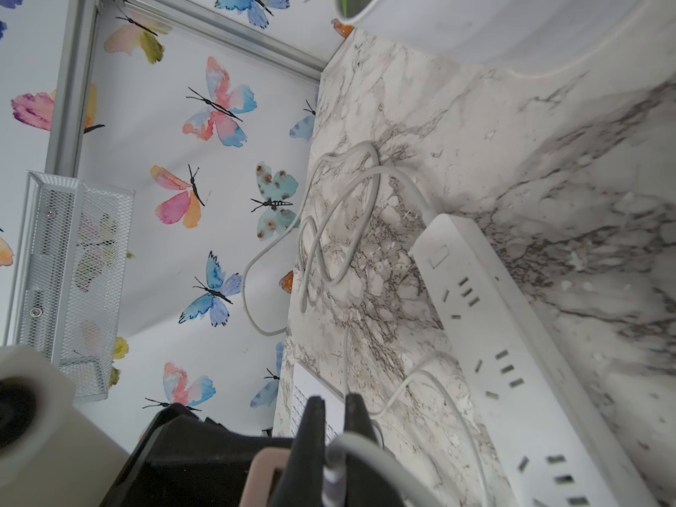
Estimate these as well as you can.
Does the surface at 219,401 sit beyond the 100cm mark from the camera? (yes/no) No.
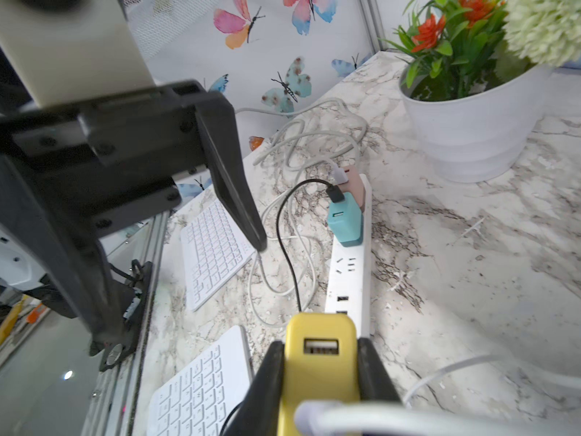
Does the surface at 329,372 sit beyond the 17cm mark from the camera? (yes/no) No.
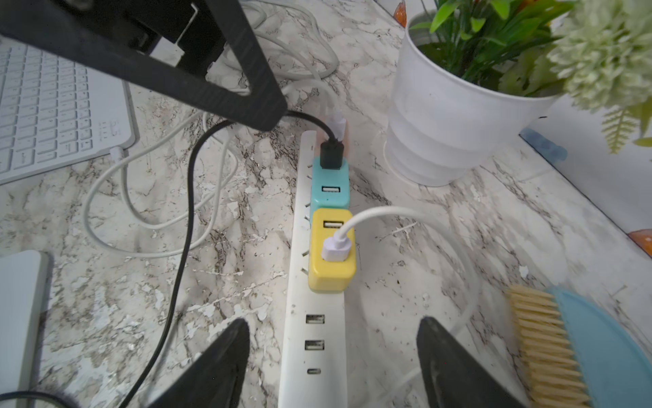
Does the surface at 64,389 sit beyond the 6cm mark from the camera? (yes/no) Yes.
